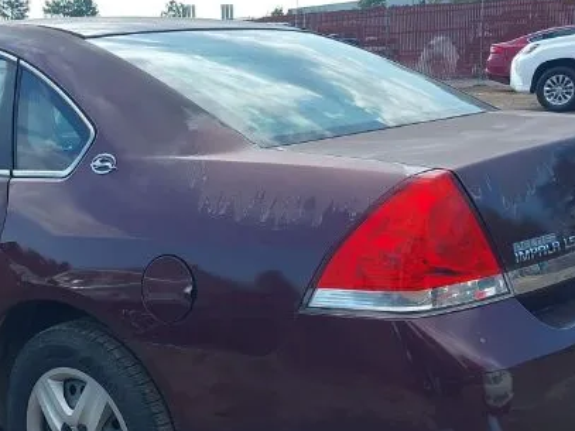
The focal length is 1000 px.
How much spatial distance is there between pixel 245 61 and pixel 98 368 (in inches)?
47.5

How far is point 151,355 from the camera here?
261 centimetres

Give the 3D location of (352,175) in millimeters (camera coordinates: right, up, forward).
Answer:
(153, 92, 2433)

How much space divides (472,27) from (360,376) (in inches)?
1051

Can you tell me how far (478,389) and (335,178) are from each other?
0.60 meters

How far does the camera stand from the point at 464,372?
225cm

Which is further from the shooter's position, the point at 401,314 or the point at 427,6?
the point at 427,6

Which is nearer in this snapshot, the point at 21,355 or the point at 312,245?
the point at 312,245

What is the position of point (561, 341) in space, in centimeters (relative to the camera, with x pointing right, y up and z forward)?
(64, -30, 242)

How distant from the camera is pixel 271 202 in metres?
2.48

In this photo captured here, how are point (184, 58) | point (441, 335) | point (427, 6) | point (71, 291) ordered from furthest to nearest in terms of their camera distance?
point (427, 6) > point (184, 58) > point (71, 291) > point (441, 335)

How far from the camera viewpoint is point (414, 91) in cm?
366

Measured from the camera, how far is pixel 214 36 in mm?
3643

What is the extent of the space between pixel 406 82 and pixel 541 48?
14061mm

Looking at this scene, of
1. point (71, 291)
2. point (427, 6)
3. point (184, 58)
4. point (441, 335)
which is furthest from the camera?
point (427, 6)

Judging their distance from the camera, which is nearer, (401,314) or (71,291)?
(401,314)

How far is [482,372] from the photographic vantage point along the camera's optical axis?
2257 millimetres

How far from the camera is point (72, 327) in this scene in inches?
111

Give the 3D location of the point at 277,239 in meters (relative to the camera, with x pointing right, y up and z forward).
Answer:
(-0.02, -0.06, 2.43)

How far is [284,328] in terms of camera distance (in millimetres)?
2388

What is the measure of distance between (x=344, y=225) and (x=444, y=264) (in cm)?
24

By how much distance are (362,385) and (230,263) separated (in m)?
0.44

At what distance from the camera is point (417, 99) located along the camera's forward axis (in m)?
3.55
